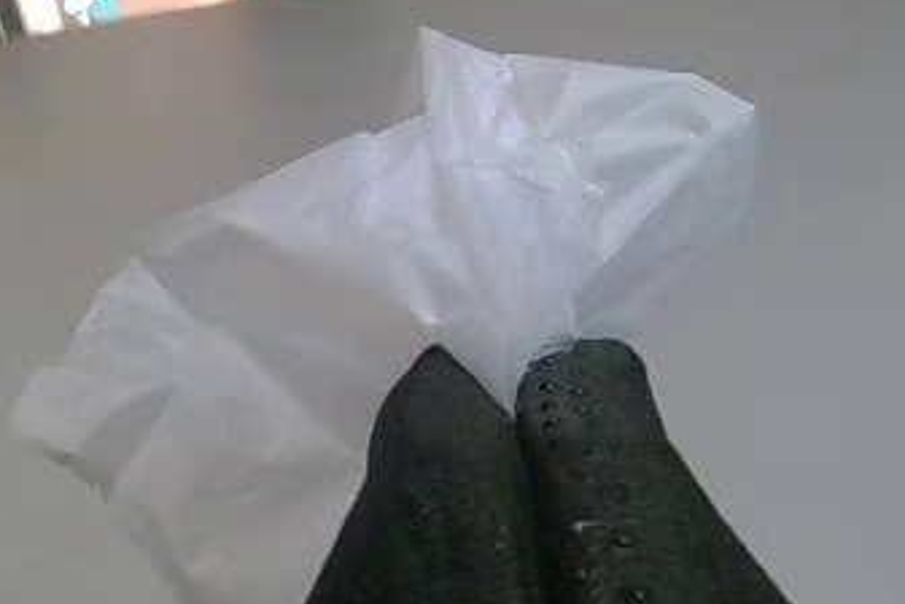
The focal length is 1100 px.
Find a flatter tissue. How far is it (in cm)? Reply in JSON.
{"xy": [521, 217], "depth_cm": 10.6}
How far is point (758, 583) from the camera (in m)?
0.07
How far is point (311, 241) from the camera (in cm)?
11.2
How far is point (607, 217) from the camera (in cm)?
11.3
